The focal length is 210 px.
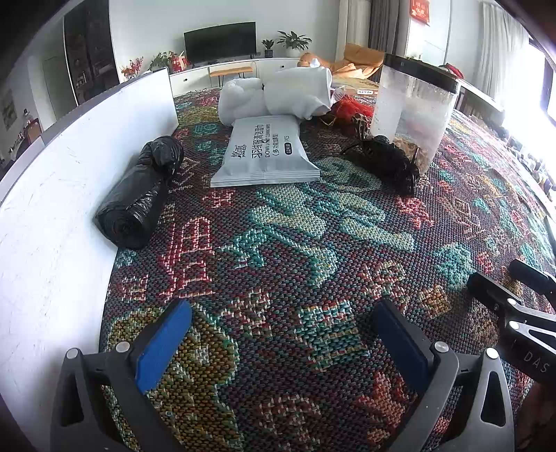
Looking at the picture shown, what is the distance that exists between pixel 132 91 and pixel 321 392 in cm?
28.3

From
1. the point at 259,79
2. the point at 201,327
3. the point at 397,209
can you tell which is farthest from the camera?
the point at 259,79

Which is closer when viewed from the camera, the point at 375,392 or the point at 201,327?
the point at 375,392

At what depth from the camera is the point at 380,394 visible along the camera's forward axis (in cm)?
8.3

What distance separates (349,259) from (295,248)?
1.44 inches

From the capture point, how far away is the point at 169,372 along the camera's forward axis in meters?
0.09

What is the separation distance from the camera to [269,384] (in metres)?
0.09

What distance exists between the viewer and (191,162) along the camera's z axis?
0.684 feet

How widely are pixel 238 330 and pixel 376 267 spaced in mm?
96

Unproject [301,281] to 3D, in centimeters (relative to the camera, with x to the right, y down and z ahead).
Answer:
(1.2, 2.5, 12.7)

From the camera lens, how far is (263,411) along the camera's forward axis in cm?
8.1

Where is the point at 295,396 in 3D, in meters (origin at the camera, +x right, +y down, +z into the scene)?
(0.007, 0.078, 0.086)

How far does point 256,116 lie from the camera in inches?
8.77

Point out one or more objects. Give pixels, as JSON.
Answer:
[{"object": "black lid", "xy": [425, 72]}, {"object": "white board", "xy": [52, 195]}]

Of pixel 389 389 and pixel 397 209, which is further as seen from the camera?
pixel 397 209

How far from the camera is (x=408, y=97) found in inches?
5.68

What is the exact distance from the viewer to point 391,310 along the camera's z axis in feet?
0.31

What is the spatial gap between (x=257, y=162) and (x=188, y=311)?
0.13m
